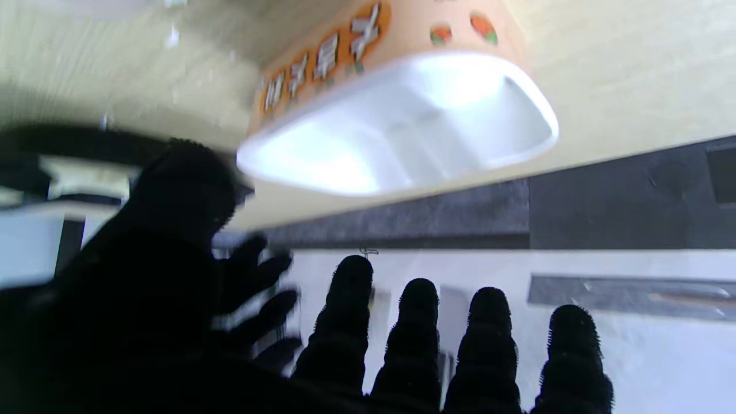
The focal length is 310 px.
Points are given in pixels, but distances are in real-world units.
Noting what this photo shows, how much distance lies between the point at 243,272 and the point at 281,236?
18.21 inches

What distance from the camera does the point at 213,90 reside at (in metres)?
0.202

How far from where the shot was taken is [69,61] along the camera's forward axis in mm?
171

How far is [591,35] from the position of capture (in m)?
0.164

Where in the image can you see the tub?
(397, 103)

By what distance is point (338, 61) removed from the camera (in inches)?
5.13

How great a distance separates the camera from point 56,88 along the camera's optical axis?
0.640 ft

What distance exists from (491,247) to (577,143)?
0.154m

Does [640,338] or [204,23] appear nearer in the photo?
[204,23]

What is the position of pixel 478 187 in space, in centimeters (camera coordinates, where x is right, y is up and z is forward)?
(13.9, 3.2, 42.6)

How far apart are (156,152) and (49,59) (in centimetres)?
11.6

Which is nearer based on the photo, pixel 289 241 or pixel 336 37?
pixel 336 37

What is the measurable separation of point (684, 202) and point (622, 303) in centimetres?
11.3

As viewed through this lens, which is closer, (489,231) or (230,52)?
(230,52)

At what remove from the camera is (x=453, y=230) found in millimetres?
433

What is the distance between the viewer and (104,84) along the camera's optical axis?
0.193 metres

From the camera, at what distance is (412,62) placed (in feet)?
0.360

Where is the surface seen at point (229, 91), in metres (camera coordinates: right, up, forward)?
(-0.095, 0.077, 0.203)
